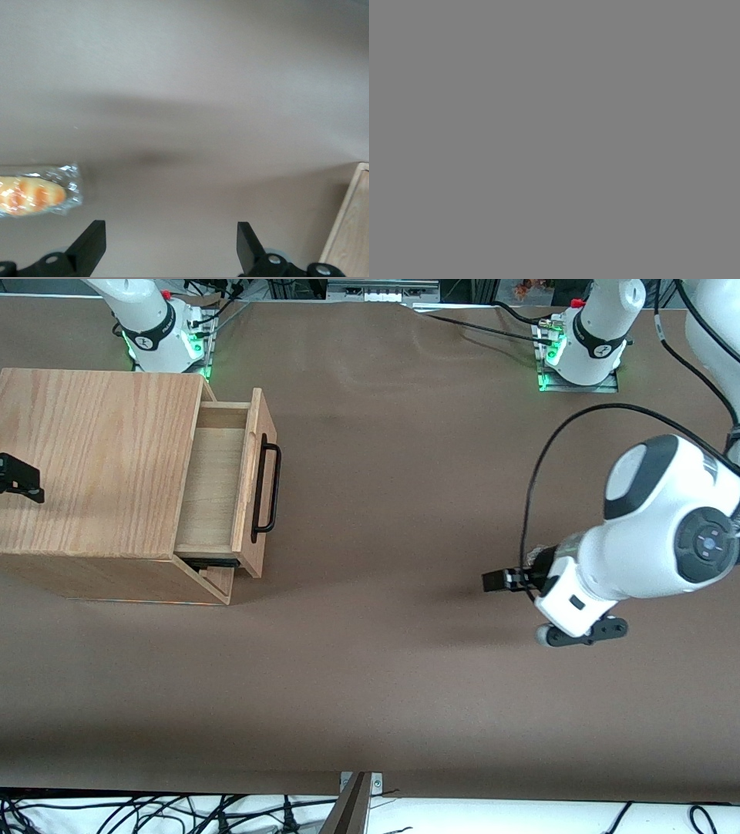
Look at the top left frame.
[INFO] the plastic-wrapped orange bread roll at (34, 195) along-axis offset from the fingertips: 20 cm
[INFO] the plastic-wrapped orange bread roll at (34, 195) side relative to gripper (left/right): left
